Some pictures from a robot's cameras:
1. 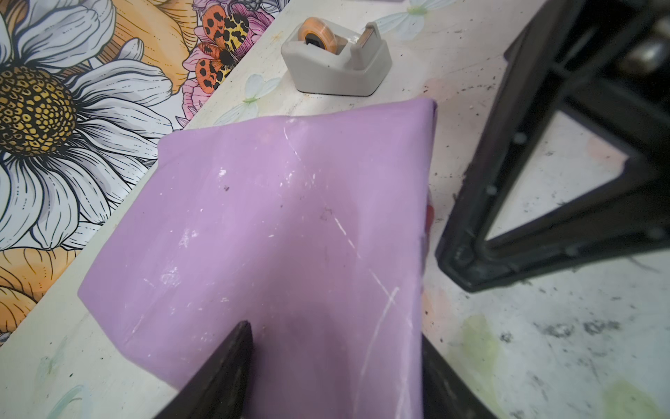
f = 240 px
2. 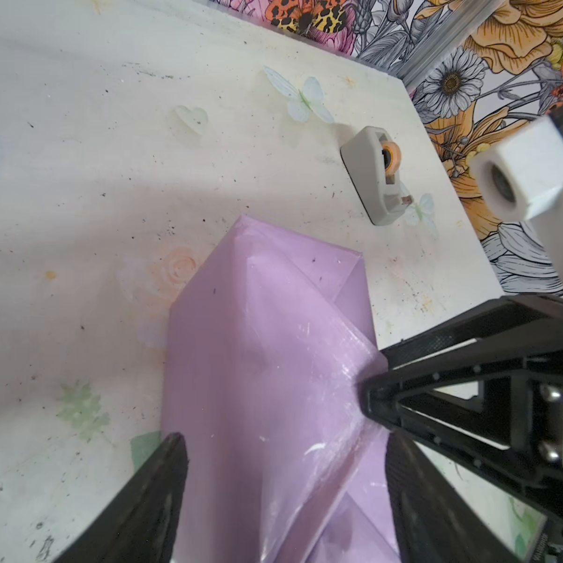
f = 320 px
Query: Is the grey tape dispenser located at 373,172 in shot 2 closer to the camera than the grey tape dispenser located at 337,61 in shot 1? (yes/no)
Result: No
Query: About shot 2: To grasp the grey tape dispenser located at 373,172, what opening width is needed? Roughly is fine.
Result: 63 mm
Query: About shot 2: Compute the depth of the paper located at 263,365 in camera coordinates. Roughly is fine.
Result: 123 mm
